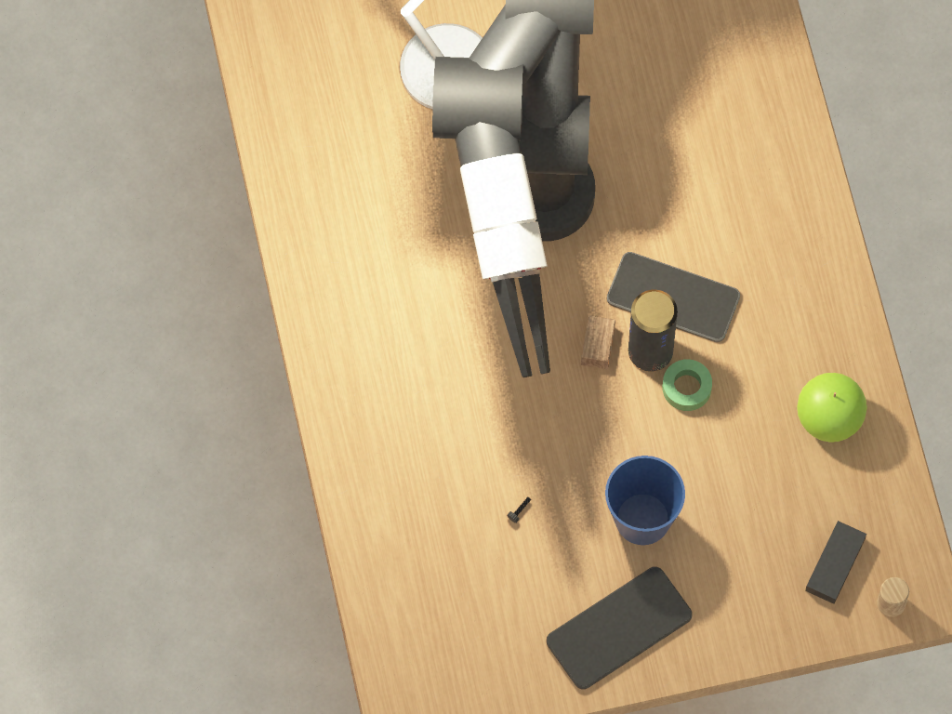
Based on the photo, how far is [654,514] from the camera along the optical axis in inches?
179.49

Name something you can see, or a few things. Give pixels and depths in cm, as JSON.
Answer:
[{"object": "cylinder", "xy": [892, 597], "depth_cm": 447.4}]

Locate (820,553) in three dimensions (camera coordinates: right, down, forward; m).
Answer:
(0.397, 0.226, 4.545)

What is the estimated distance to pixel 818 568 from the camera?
4.519m

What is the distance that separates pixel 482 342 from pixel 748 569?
0.416 metres

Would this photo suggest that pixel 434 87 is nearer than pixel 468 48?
Yes

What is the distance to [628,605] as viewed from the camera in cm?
451.6

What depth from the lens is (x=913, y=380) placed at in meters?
5.631

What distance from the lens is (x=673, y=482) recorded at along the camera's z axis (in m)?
4.504

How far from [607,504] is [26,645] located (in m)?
1.311

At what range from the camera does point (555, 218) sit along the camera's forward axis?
4.659m

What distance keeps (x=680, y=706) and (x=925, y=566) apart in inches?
38.74

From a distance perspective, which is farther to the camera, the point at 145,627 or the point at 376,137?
the point at 145,627

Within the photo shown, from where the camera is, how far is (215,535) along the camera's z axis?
555.7 centimetres

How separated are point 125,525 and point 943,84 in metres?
1.363

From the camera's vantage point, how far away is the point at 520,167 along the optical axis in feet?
14.435

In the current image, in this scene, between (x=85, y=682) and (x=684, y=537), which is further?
(x=85, y=682)

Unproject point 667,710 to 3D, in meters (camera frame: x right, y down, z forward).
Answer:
(0.264, 0.489, 5.460)
